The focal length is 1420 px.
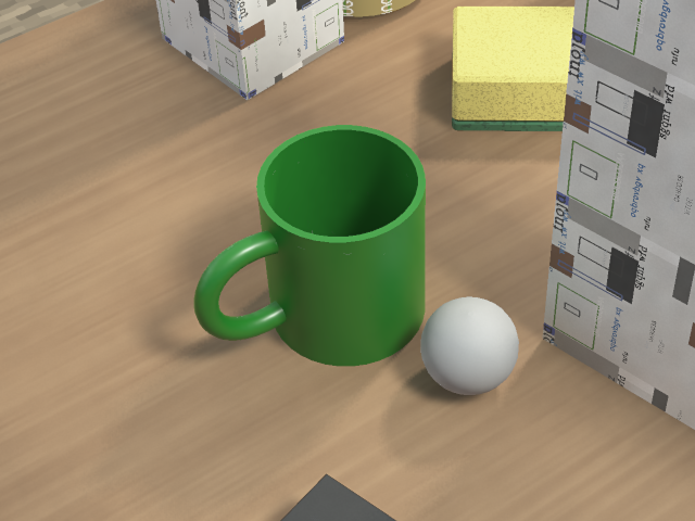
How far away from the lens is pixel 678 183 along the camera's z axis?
491 mm

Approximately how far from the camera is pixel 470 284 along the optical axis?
2.052 feet

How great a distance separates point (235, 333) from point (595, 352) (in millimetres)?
148

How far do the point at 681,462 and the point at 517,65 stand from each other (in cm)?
21.4

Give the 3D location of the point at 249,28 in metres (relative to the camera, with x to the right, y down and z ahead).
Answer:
(-0.047, -0.112, 0.687)

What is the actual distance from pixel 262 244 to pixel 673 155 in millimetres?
164

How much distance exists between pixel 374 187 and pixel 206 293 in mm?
94

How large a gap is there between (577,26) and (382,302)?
148 millimetres

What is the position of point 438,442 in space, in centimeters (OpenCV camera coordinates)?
(3.6, 7.3, 56.9)

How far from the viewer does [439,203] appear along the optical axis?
2.168 ft

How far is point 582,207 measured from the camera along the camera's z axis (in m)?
0.533

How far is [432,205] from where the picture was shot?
66.0 cm

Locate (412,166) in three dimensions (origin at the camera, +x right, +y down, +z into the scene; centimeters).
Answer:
(2.6, -3.8, 57.3)

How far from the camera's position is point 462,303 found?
568mm

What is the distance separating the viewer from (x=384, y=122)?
0.701 m

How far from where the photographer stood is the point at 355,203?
61.6cm

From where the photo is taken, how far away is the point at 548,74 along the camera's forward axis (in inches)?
26.33
